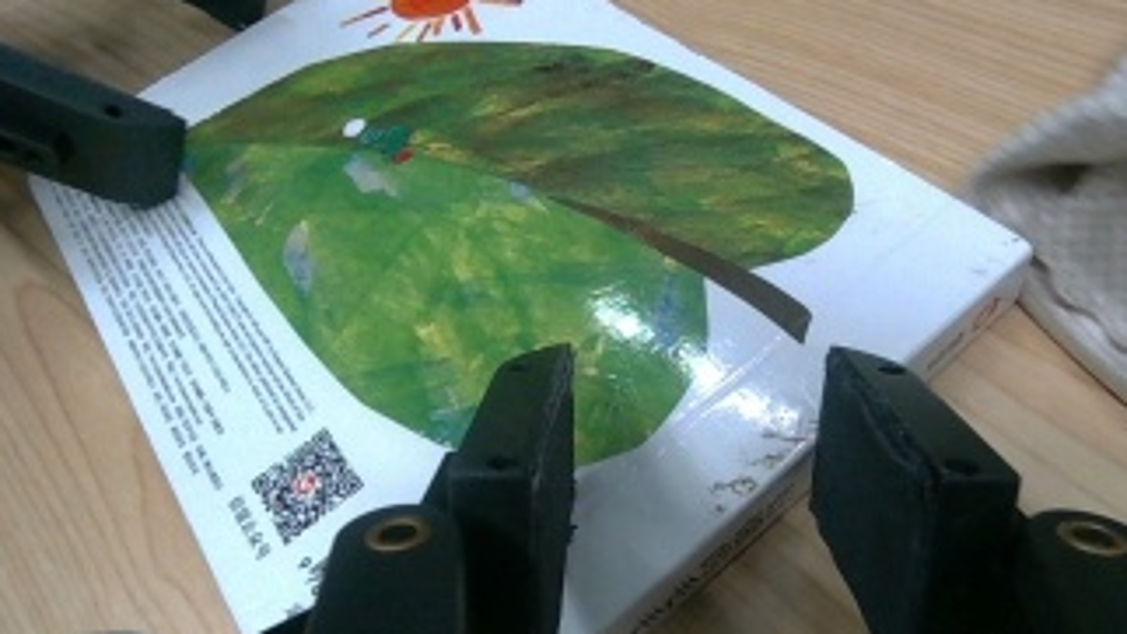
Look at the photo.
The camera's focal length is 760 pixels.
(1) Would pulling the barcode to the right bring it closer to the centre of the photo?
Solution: Yes.
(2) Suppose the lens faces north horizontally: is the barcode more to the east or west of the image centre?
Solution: West.
